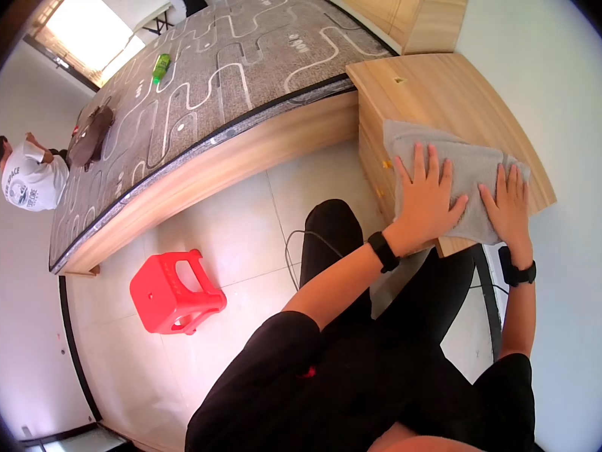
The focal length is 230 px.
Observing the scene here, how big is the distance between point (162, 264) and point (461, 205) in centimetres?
87.6

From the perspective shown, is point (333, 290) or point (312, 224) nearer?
point (333, 290)

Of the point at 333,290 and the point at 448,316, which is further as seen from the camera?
the point at 448,316

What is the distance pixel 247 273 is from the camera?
35.22 inches

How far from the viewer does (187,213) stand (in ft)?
3.34

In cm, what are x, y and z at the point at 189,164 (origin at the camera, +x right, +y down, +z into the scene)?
(-35.1, -19.7, 65.0)

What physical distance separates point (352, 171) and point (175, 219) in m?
0.86

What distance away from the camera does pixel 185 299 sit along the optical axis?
29.23 inches

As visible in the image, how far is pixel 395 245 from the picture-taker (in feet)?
1.01

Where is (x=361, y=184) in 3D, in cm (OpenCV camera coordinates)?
(25.6, -18.0, 96.2)

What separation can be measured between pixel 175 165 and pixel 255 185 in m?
0.41

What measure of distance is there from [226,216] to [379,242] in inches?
31.02

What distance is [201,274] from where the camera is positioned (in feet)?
2.82

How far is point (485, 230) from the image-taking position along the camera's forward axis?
0.29 m

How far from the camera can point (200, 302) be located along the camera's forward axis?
2.682 ft

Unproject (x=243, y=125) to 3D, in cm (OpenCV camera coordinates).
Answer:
(-14.7, -25.9, 54.6)

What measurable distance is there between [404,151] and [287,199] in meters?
0.63

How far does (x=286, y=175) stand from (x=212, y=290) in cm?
55.6

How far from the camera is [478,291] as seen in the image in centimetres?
65.4

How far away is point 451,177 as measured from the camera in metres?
0.31
